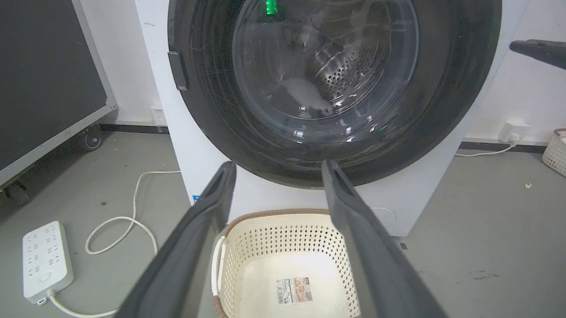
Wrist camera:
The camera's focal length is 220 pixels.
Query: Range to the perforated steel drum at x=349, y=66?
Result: 399 millimetres
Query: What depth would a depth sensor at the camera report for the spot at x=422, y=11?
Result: 295 millimetres
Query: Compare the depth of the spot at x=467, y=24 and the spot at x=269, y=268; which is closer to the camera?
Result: The spot at x=467, y=24
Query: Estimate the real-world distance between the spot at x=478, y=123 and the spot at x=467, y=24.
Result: 937 millimetres
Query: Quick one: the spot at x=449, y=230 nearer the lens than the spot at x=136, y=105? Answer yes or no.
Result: Yes
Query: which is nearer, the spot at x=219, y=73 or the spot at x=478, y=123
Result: The spot at x=219, y=73
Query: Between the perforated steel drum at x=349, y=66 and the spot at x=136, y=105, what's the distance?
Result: 1080 millimetres
